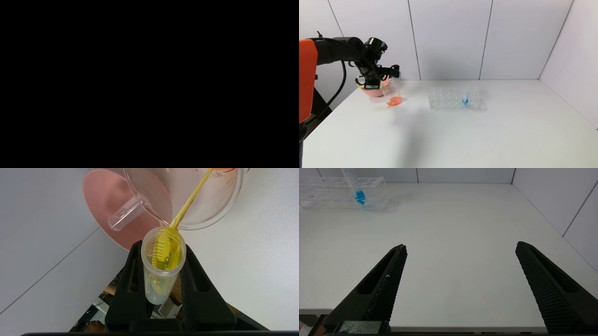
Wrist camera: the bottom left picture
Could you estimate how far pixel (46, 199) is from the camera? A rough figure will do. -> 0.25 meters
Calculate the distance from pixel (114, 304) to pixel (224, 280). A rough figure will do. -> 0.30 meters
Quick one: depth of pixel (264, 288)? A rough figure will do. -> 0.26 meters
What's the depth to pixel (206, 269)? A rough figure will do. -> 0.32 meters
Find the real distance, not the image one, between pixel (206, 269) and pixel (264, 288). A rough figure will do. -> 0.10 meters
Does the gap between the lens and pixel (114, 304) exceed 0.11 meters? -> No
